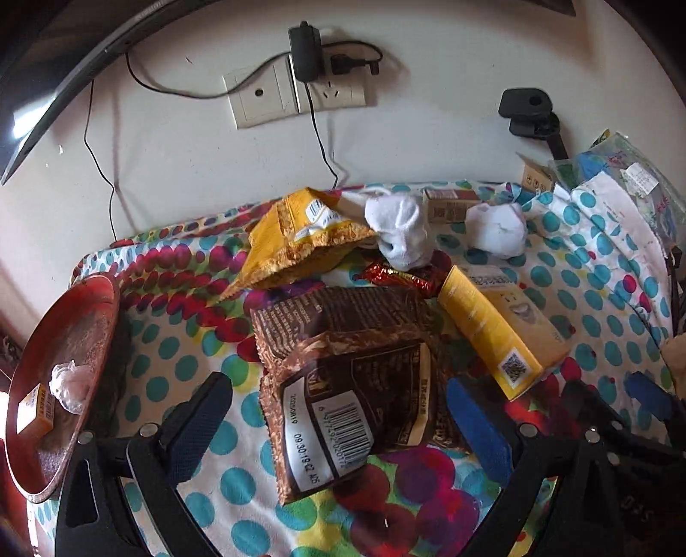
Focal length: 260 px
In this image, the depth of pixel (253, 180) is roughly 34 cm.
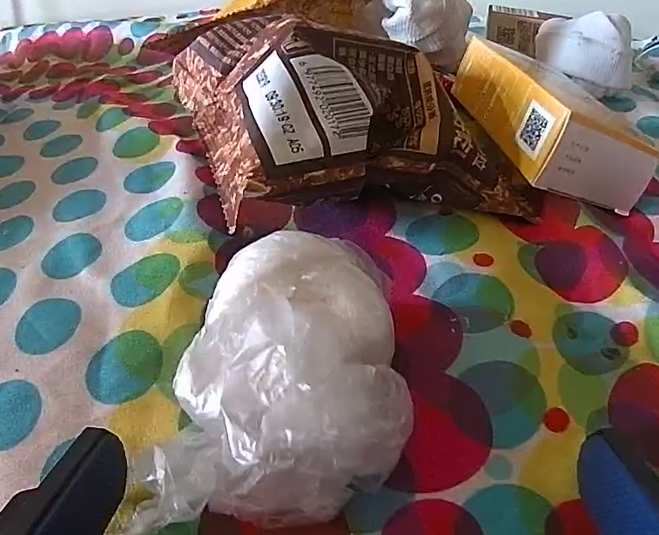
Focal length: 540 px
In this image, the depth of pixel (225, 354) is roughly 10 cm.
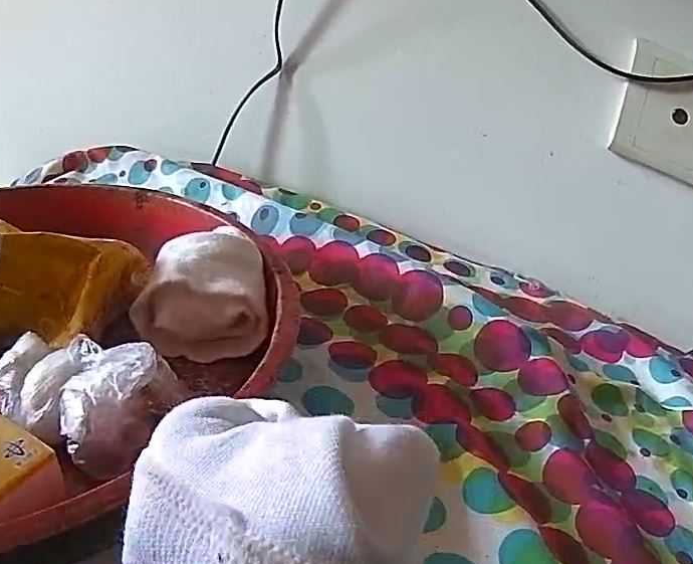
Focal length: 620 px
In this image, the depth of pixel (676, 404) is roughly 34 cm.
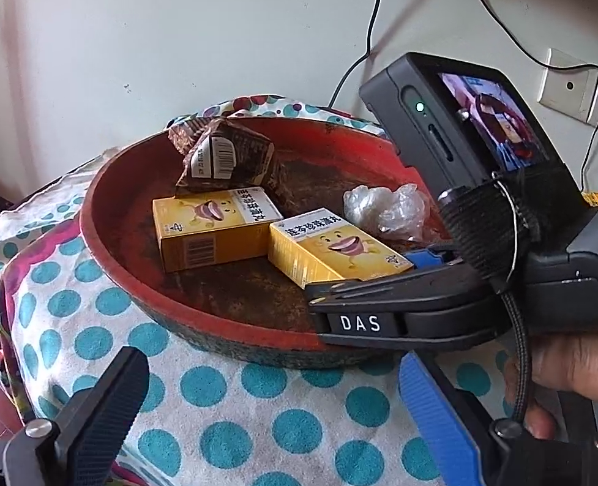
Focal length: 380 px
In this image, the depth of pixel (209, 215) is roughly 25 cm.
